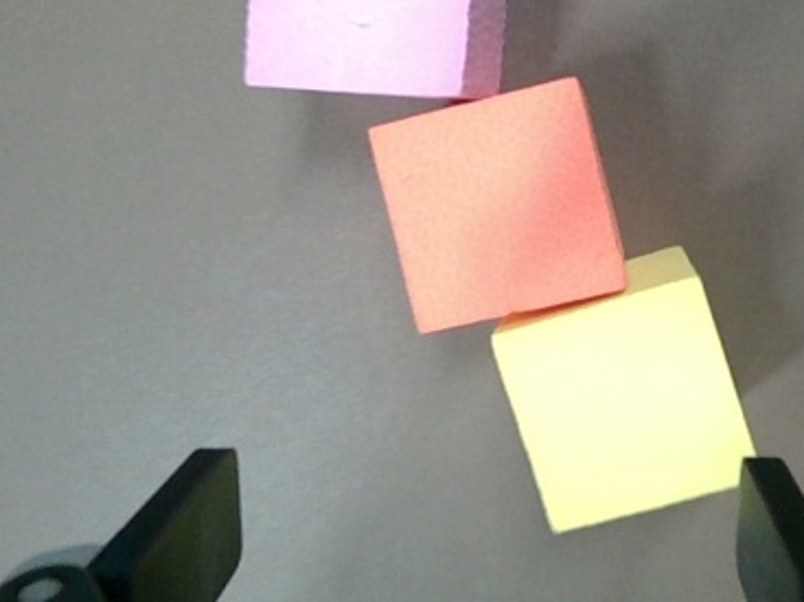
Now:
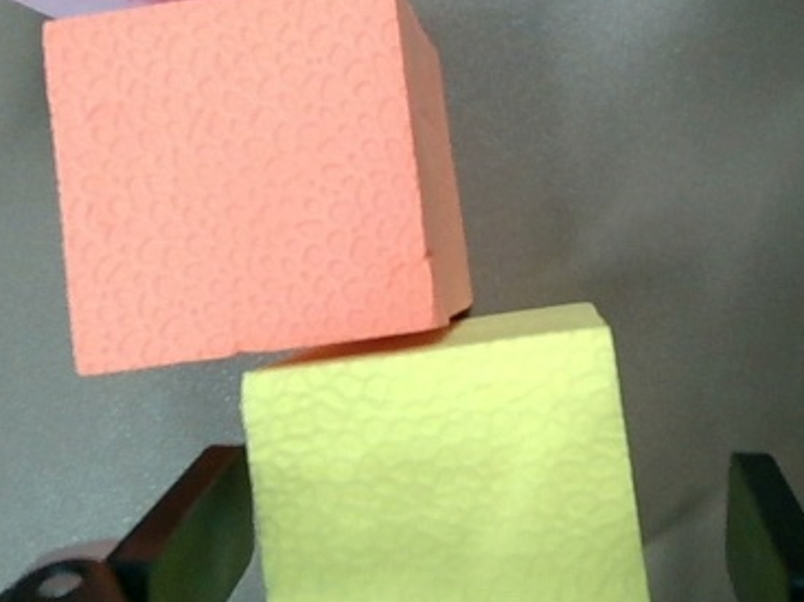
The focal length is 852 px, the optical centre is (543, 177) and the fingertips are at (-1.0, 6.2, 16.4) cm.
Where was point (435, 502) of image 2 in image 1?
[622, 386]
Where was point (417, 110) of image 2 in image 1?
[600, 159]
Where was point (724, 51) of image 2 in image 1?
[783, 64]
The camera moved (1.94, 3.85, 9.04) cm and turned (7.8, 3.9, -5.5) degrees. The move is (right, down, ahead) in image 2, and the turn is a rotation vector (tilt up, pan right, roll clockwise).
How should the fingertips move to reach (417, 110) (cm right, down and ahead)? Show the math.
Same point in image 1: (600, 159)
Lens distortion: small
With the camera's turn undone = (600, 159) rotated by (-7.8, -3.9, 5.5) degrees = (538, 278)
Shift in y = 278 − 110 = 168 px
Pixels from centre = 278 − 177 = 101 px
Depth = (focal length × move down − pixels from centre × move ahead) / shift = (852 × 3.85 − 101 × 9.04) / 168 = (3280.2 − 913.04) / 168 = 2367.16 / 168 = 14.1 cm
Right of the camera = (x − centre x) × depth / focal length = (417 − 543) × 14.1 / 852 = -2.1 cm
Down from the camera = (y − centre y) × depth / focal length = (110 − 177) × 14.1 / 852 = -1.1 cm
Offset = (right, down, depth) − fingertips = (-2.1, -1.1, 14.1) − (-1.0, 6.2, 16.4) = (-1.1, -7.3, -2.3) cm
If I closed now, would that point be between the fingertips? no
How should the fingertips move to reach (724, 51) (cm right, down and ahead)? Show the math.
Same point in image 1: (783, 64)
Lens distortion: small
With the camera's turn undone = (783, 64) rotated by (-7.8, -3.9, 5.5) degrees = (724, 202)
Shift in y = 202 − 51 = 151 px
Pixels from centre = 202 − 177 = 25 px
Depth = (focal length × move down − pixels from centre × move ahead) / shift = (852 × 3.85 − 25 × 9.04) / 151 = (3280.2 − 226) / 151 = 3054.2 / 151 = 20.2 cm
Right of the camera = (x − centre x) × depth / focal length = (724 − 543) × 20.2 / 852 = 4.3 cm
Down from the camera = (y − centre y) × depth / focal length = (51 − 177) × 20.2 / 852 = -3.0 cm
Offset = (right, down, depth) − fingertips = (4.3, -3.0, 20.2) − (-1.0, 6.2, 16.4) = (5.3, -9.2, 3.8) cm
If I closed now, would that point be between the fingertips? no
